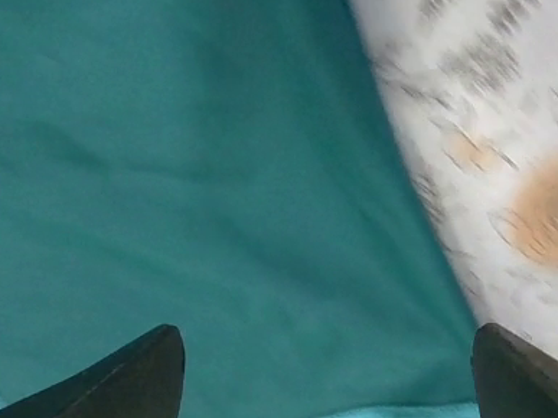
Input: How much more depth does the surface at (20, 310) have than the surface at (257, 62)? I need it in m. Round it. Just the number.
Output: 0.07
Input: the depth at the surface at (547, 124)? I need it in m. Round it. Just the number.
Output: 0.20
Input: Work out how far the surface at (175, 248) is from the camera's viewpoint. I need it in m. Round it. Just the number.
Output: 0.24
